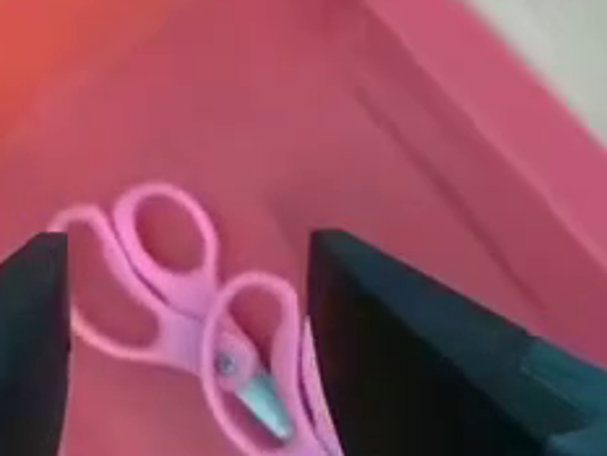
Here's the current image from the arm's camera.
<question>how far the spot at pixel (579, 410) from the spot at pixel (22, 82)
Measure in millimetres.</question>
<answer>227 millimetres or so.</answer>
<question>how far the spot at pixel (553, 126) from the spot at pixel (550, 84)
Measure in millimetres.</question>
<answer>13 millimetres or so.</answer>
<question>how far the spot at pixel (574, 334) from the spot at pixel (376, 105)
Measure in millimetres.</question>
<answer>82 millimetres or so.</answer>
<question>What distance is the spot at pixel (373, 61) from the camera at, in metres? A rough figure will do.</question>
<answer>Roughly 0.26 metres from the viewpoint.</answer>
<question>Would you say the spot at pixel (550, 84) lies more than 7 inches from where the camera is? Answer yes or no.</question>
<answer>Yes</answer>
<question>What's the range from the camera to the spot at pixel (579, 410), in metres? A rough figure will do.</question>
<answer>About 0.07 metres from the camera.</answer>
